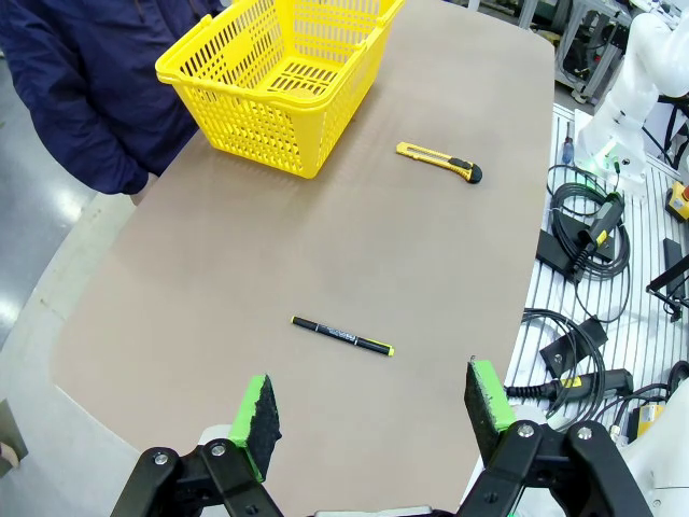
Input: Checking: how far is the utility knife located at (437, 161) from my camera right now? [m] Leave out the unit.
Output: 0.601
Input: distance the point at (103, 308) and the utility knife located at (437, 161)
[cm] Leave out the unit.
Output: 56.0
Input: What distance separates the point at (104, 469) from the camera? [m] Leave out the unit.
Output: 1.134
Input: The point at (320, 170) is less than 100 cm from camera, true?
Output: yes
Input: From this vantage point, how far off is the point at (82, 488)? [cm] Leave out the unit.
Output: 108.3
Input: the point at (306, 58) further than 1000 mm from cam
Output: no
